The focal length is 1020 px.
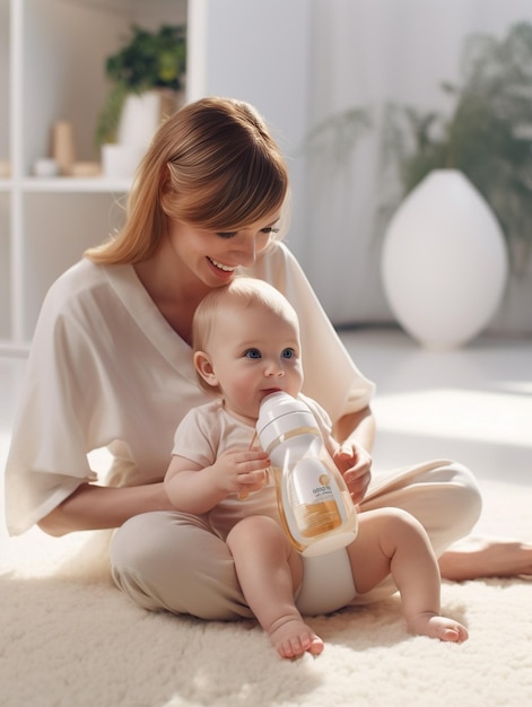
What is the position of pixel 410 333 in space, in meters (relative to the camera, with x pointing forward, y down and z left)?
(3.57, -0.07, -0.51)

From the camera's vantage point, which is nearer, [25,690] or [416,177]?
[25,690]

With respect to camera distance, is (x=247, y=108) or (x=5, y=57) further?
(x=5, y=57)

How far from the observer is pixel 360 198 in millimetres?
3848

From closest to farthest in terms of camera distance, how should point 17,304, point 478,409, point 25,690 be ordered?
1. point 25,690
2. point 478,409
3. point 17,304

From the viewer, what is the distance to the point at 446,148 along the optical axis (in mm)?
3605

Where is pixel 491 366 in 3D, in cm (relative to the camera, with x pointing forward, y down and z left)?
(306, 4, -68)

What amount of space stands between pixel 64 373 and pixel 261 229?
11.0 inches

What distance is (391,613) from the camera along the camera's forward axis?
1093mm

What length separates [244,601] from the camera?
1047 millimetres

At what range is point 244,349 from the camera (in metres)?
1.05

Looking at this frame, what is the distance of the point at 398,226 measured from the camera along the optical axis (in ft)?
11.4

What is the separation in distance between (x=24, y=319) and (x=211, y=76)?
934mm

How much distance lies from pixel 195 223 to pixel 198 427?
0.76 ft

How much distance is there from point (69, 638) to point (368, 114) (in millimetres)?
3043

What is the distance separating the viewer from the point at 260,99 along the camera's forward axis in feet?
11.1

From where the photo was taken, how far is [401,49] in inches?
147

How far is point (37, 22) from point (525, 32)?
5.30ft

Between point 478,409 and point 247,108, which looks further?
point 478,409

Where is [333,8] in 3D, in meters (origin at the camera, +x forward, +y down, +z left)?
(3.71, -1.26, -0.25)

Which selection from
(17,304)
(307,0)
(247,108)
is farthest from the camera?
(307,0)

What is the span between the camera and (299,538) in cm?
96

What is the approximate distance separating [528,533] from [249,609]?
1.74 ft
